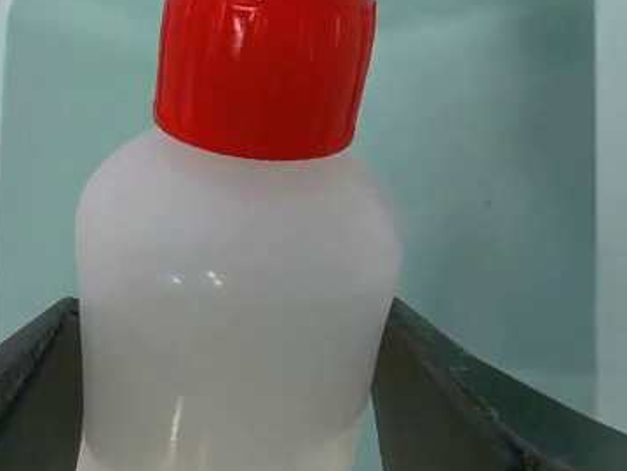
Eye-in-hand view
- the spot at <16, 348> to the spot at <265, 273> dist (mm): 39
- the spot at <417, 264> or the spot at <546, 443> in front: spot at <546, 443>
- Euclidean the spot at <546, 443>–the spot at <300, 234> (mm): 47
